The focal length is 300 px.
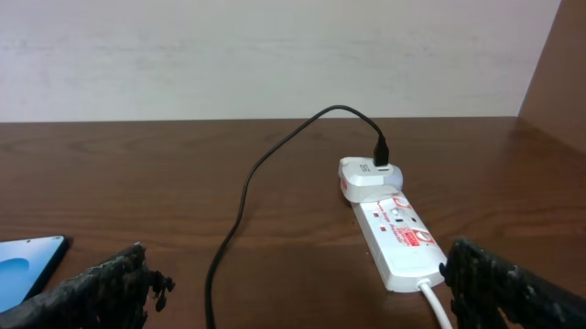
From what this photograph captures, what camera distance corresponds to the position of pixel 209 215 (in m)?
0.368

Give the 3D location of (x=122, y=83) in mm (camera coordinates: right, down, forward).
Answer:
(-321, -152, 564)

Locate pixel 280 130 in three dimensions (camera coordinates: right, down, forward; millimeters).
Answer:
(-18, -64, 579)

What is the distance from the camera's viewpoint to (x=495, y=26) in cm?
56.1

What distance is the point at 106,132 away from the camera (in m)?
0.565

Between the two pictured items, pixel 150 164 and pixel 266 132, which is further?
pixel 266 132

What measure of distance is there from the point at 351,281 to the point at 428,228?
0.131 metres

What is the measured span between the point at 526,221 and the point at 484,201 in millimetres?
49

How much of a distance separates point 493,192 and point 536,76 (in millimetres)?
369

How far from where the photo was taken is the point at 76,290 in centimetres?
6.5

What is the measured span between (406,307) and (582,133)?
1.709 feet

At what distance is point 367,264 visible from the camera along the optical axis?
1.006 ft

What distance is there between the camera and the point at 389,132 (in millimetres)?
579

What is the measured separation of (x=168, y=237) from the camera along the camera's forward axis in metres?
0.335

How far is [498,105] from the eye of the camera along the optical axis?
0.650 m

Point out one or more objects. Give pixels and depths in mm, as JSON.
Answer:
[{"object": "white adapter", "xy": [366, 175], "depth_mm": 341}]

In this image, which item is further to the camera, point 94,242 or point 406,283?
point 94,242

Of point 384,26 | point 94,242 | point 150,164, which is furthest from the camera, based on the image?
point 384,26
